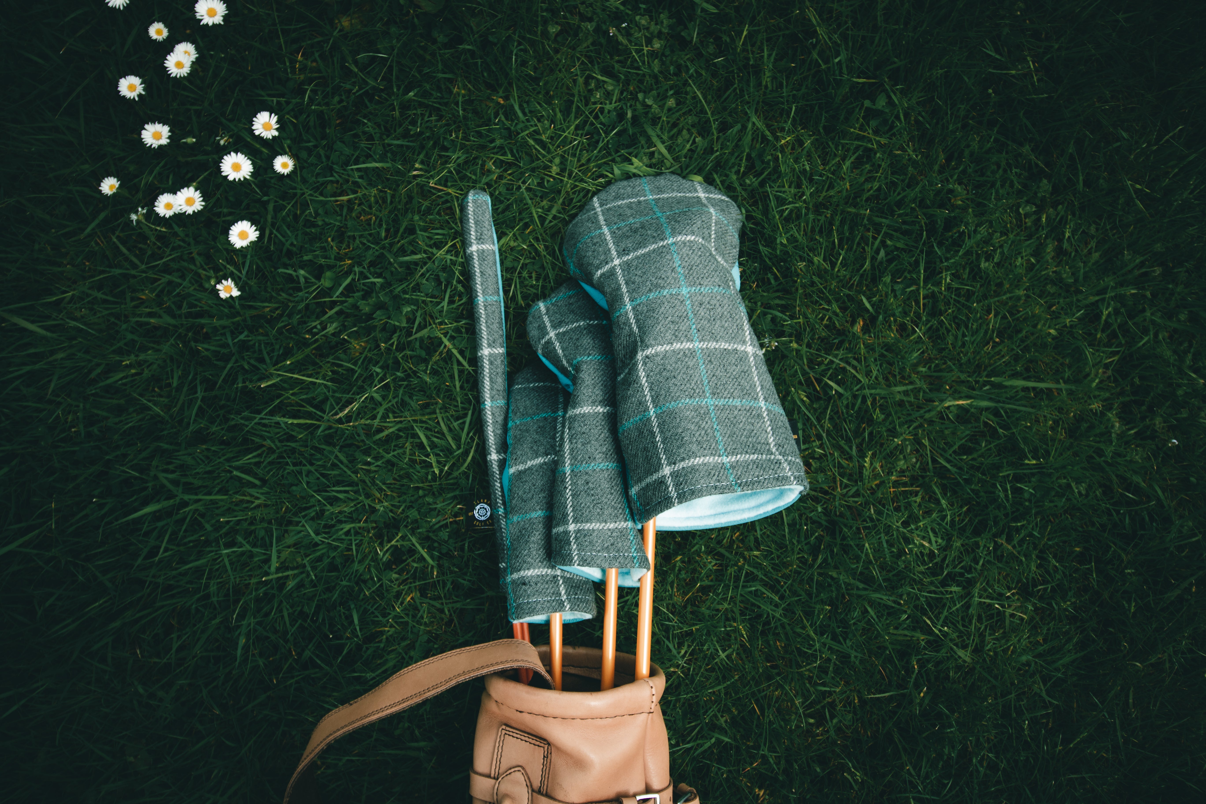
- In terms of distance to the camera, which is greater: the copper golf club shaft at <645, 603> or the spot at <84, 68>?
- Looks like the spot at <84, 68>.
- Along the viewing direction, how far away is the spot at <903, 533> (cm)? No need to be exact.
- Roughly 70 centimeters.
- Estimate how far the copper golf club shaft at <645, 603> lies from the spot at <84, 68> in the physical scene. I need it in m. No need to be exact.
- The distance is about 0.71 meters.
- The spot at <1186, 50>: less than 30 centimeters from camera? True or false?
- False
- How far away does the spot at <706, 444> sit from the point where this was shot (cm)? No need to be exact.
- Close to 52 centimeters.
